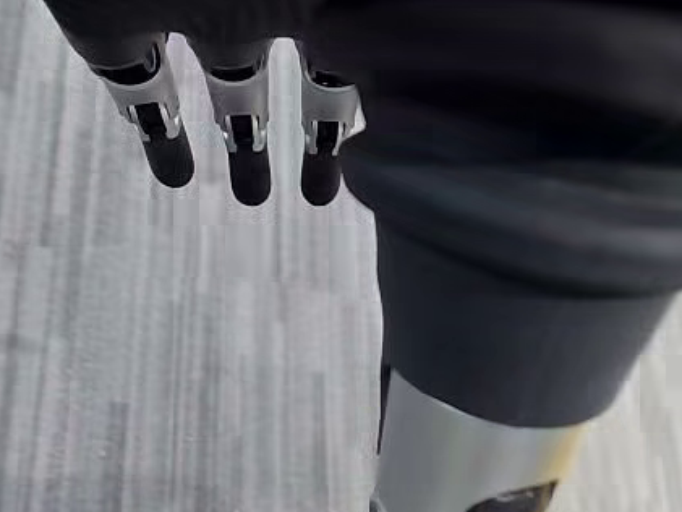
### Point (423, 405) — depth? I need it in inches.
approximately 2.6 inches

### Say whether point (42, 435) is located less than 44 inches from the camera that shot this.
yes

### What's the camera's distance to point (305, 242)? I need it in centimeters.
approximately 78.8 centimeters

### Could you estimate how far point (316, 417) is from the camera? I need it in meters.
approximately 0.730 meters

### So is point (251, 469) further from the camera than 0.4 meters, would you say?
yes

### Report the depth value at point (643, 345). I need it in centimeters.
approximately 7.8 centimeters

